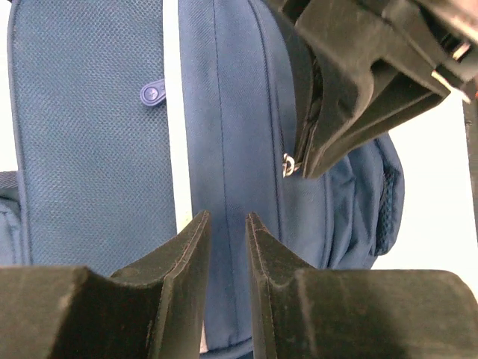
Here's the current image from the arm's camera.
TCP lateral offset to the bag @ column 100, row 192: 7.1 centimeters to the left
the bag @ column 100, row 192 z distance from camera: 15.9 centimeters
